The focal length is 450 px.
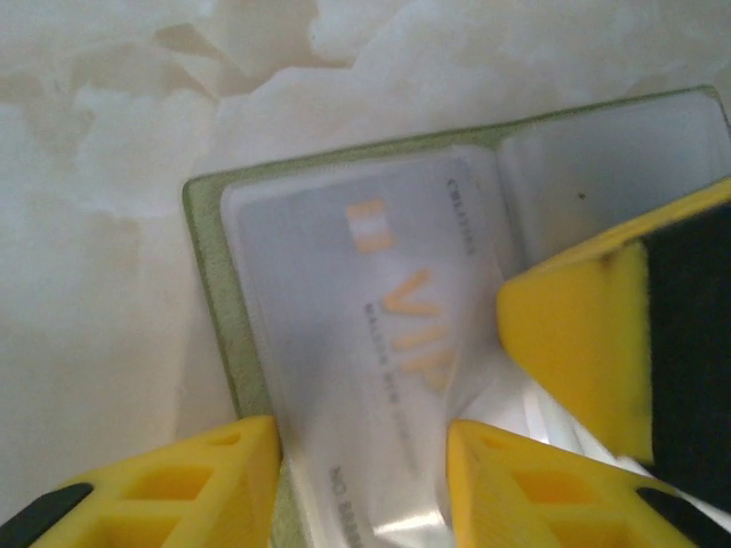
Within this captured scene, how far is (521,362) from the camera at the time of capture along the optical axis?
92 mm

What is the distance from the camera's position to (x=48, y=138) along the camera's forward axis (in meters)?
0.095

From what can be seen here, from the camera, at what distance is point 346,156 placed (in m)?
0.110

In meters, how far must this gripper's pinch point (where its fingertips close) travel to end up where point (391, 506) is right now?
0.017

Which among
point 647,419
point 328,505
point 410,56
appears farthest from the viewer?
point 410,56

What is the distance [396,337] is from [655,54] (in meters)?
0.123

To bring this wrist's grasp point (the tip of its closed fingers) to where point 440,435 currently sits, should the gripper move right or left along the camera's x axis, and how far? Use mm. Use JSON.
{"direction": "right", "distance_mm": 17}

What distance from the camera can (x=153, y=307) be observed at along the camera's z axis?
0.315ft

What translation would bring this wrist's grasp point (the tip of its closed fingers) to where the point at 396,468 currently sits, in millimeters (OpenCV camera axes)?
(8, 7, 3)

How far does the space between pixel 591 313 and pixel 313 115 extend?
7.6cm

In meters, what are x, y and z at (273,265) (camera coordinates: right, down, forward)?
(-0.019, -0.003, 0.099)

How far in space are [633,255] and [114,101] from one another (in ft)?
0.348

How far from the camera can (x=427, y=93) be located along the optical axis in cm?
11.7

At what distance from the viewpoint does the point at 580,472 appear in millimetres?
69

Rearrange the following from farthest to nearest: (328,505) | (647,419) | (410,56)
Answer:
(410,56) > (328,505) > (647,419)

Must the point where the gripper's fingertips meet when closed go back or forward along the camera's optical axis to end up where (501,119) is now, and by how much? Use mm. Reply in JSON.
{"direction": "forward", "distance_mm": 27}

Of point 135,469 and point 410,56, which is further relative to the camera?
point 410,56

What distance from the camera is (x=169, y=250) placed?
0.321 ft

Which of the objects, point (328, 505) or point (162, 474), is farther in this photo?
point (328, 505)

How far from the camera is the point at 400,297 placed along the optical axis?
0.324ft

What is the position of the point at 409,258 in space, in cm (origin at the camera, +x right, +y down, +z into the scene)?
(1.1, -0.4, 10.1)

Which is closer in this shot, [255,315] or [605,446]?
[605,446]

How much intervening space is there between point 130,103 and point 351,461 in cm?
9.3

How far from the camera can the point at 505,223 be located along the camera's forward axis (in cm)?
11.1

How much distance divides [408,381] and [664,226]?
0.056m

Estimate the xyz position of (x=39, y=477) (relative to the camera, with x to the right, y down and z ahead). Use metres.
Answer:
(-0.063, 0.039, 0.087)
